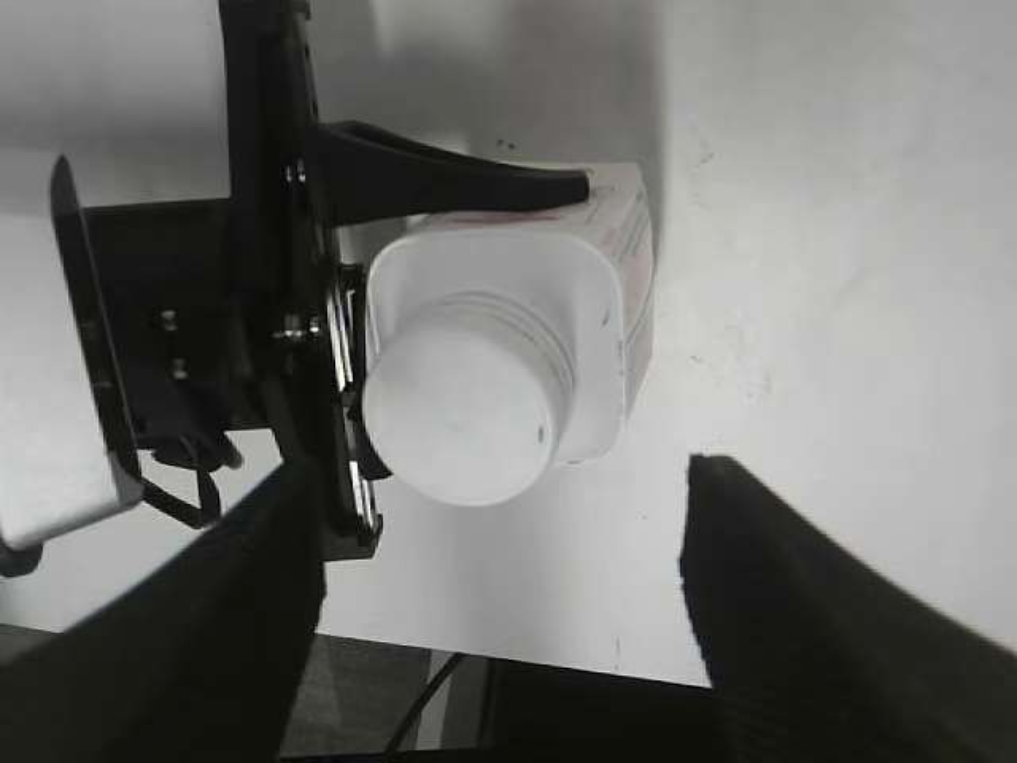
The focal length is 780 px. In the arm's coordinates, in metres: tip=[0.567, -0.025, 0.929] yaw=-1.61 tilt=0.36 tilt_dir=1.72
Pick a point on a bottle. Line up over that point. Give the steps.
Bottle: at (612, 304)
Going straight down, the gripper lands at: (563, 405)
Offset right in the image ≈ 0.004 m
Offset up in the image ≈ 0.010 m
Image right, in the arm's axes = (cos(yaw), sin(yaw)) = (cos(-1.61), sin(-1.61)) = (-0.039, -0.999)
Image up, in the arm's axes = (-sin(yaw), cos(yaw)) = (0.999, -0.039)
Move = offset right × image right + offset up × image up = 0.004 × (-0.039, -0.999) + 0.010 × (0.999, -0.039) = (0.010, -0.004) m
New position = tip + move = (0.567, -0.025) + (0.010, -0.004) = (0.577, -0.029) m
Distance to move = √(0.010² + (-0.004)²) = 0.011 m
Lined up already (within 0.02 m)? 0.011 < 0.02, so yes
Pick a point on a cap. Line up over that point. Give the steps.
Cap: at (463, 417)
Going straight down, the gripper lands at: (563, 405)
Offset right in the image ≈ -0.018 m
Offset up in the image ≈ -0.003 m
Image right, in the arm's axes = (cos(yaw), sin(yaw)) = (cos(-1.61), sin(-1.61)) = (-0.039, -0.999)
Image up, in the arm's axes = (-sin(yaw), cos(yaw)) = (0.999, -0.039)
Move = offset right × image right + offset up × image up = -0.018 × (-0.039, -0.999) + (-0.003) × (0.999, -0.039) = (-0.002, 0.018) m
New position = tip + move = (0.567, -0.025) + (-0.002, 0.018) = (0.565, -0.007) m
Distance to move = √((-0.002)² + 0.018²) = 0.018 m
Lined up already (within 0.02 m)? 0.018 < 0.02, so yes
